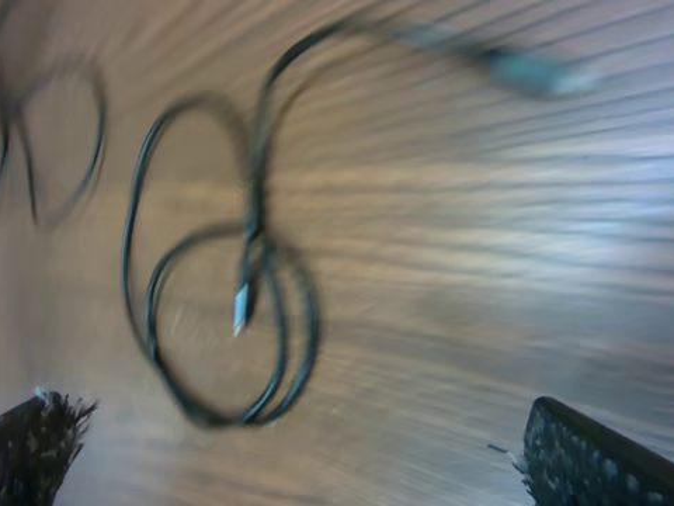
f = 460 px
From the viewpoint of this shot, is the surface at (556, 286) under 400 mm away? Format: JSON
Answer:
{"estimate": true}
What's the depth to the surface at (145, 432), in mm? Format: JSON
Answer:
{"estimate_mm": 316}
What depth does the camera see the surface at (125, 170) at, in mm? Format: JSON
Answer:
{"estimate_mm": 325}
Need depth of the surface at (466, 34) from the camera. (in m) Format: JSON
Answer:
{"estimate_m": 0.184}
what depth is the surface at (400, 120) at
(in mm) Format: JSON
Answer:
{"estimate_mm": 201}
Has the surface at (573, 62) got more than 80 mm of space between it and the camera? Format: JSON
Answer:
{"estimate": true}
